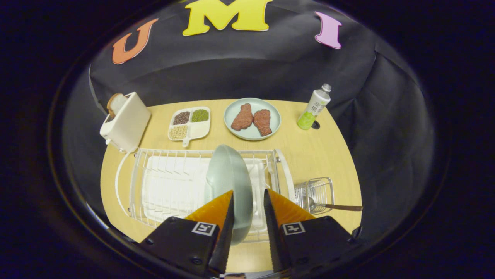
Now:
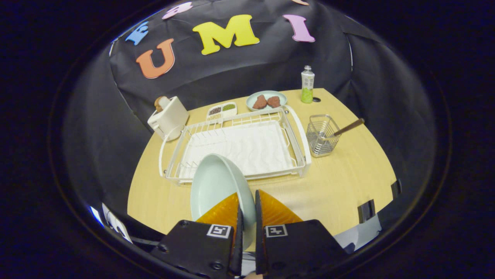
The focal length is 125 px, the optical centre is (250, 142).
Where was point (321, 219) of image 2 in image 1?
hidden
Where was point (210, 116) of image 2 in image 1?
[174, 127]
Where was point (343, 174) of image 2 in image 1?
hidden
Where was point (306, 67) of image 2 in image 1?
[324, 87]
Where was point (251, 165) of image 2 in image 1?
hidden
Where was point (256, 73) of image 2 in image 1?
[248, 70]
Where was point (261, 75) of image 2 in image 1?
[253, 73]
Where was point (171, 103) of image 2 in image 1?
[125, 106]
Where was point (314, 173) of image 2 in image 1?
hidden
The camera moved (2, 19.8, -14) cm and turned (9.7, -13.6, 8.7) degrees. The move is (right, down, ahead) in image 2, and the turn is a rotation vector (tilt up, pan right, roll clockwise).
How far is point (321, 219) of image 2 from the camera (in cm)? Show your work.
Match in image 1: hidden, so can't triangulate
Estimated depth ≈ 20.4 cm
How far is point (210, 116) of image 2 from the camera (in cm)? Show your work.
Match in image 1: (174, 127)
Lens distortion: too large to triangulate
Estimated depth ≈ 61.2 cm
